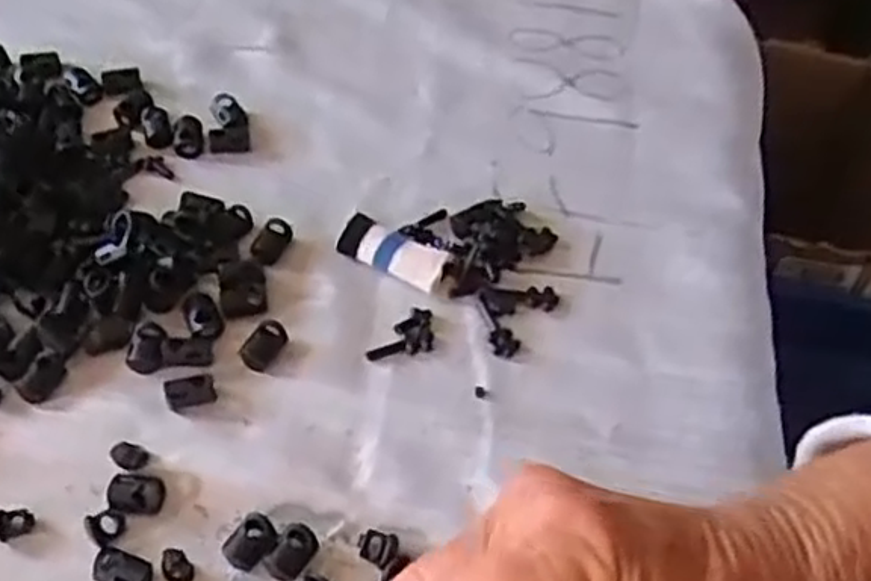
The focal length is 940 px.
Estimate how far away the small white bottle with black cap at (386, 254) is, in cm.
40.5
